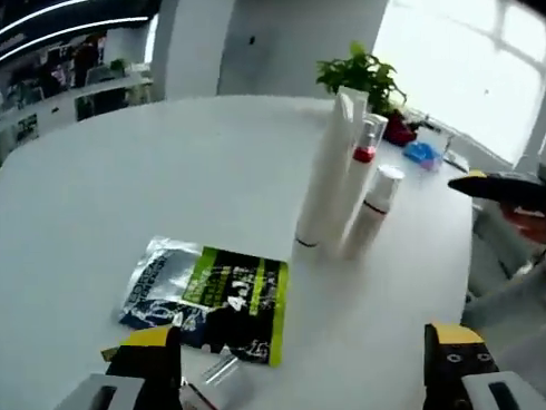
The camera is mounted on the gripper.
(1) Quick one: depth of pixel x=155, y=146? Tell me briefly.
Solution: The camera depth at pixel x=155, y=146 is 47.6 cm.
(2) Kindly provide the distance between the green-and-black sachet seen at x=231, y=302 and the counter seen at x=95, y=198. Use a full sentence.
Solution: The actual distance between the green-and-black sachet seen at x=231, y=302 and the counter seen at x=95, y=198 is close to 28.3 cm.
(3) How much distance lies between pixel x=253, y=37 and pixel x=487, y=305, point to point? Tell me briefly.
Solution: As the crow flies, pixel x=253, y=37 to pixel x=487, y=305 is 345.9 cm.
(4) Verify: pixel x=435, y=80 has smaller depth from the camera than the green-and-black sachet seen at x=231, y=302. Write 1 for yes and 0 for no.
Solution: 0
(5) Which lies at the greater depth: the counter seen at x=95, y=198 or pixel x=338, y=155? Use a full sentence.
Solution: Comparing pixel x=338, y=155 and the counter seen at x=95, y=198, the more distant object is the counter seen at x=95, y=198.
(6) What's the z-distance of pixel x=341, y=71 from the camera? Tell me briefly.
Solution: From the lens, pixel x=341, y=71 is about 84.5 cm away.
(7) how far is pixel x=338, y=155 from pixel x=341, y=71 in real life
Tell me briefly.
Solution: Pixel x=341, y=71 and pixel x=338, y=155 sit about 86.8 cm from each other.
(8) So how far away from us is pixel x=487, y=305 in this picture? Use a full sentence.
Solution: From the viewpoint of this photo, pixel x=487, y=305 is 18.7 cm away.
